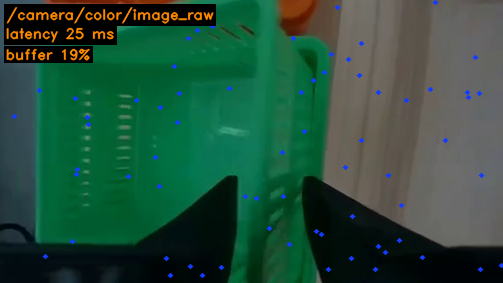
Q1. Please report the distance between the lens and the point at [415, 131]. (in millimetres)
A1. Roughly 280 millimetres

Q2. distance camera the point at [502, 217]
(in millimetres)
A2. Roughly 260 millimetres

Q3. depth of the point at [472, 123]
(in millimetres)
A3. Roughly 264 millimetres

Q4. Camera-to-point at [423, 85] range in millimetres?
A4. Roughly 275 millimetres

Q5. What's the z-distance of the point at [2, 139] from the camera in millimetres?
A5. Roughly 1780 millimetres

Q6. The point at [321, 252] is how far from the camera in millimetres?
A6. Roughly 88 millimetres

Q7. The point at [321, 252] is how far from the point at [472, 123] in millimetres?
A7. Roughly 258 millimetres

